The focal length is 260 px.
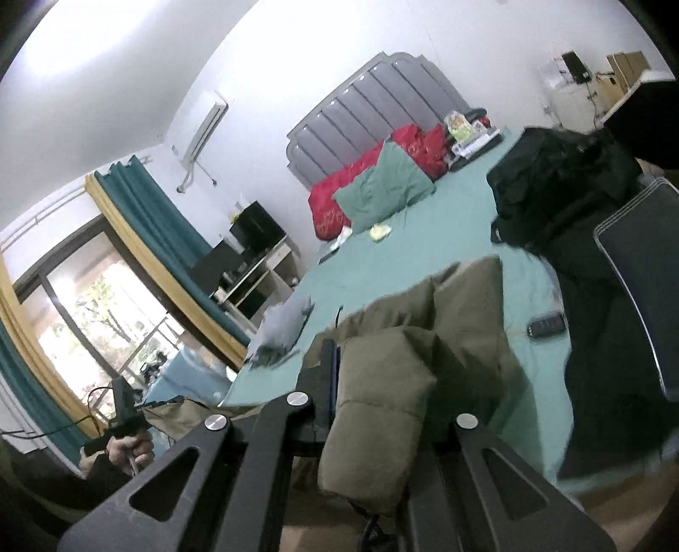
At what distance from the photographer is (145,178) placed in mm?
1867

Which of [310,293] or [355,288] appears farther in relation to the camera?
[310,293]

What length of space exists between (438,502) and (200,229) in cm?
275.3

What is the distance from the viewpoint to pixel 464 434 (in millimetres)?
65

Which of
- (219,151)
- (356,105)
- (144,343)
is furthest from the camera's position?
(144,343)

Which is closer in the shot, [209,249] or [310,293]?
[310,293]

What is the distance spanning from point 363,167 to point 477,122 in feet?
2.644

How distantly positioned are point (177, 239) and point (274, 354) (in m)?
1.782

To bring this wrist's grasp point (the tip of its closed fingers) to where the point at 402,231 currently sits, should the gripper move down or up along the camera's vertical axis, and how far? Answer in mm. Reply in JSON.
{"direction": "up", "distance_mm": 279}

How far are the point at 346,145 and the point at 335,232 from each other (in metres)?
0.710

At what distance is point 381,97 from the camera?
5.010 feet

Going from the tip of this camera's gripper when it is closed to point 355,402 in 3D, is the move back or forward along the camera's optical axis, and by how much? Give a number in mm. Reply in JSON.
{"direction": "back", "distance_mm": 55}

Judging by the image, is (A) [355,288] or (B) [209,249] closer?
(A) [355,288]

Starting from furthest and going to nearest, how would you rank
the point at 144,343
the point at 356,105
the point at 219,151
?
the point at 144,343, the point at 219,151, the point at 356,105

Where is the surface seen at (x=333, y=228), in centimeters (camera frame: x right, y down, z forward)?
(-3.6, -40.7, 177.3)

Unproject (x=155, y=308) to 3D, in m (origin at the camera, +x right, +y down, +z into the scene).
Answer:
(-2.552, 0.267, 3.077)

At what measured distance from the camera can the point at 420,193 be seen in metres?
1.217

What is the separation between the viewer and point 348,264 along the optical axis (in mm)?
1264

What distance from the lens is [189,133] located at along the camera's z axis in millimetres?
1984

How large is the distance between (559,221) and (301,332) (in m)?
0.911

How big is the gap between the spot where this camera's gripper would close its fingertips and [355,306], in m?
0.740

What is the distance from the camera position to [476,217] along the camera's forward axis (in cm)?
71.3

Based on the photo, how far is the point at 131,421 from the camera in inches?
13.34

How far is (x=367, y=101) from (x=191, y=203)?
76.28 inches

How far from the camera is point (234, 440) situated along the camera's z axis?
68 millimetres

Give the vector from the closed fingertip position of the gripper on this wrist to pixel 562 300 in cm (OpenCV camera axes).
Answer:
(34.6, -1.8, 17.5)

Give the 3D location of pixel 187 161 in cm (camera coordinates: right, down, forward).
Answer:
(-154.4, -129.9, 217.7)
